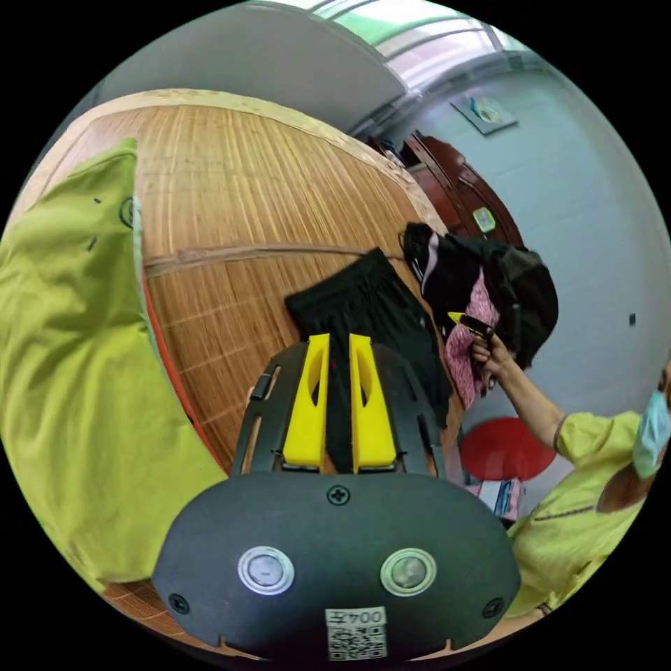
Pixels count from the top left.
Which one is more distant from the lens: the point at (x=430, y=484) or the point at (x=186, y=217)? Reply in plain English. -> The point at (x=186, y=217) is further.
Less than 100 centimetres from the camera: is that where the point at (x=319, y=268) is? Return a boolean. -> true
What's the camera depth reading for the point at (x=493, y=289), in cm? Reply in plain English. -> Looks like 67.3 centimetres.
the depth at the point at (x=296, y=293), in cm? Reply in plain English. -> The camera is 38.6 centimetres from the point at (x=296, y=293).
The point at (x=193, y=218): less than 50 centimetres from camera? Return a boolean. -> true
How far away from the viewer does the point at (x=216, y=374) sit, in cm? Reply in plain English. -> About 26.4 centimetres.
Next, the distance between the point at (x=216, y=374) and the point at (x=319, y=268). Use cm. Reply in plain English. -> I'd say 32.1 centimetres.
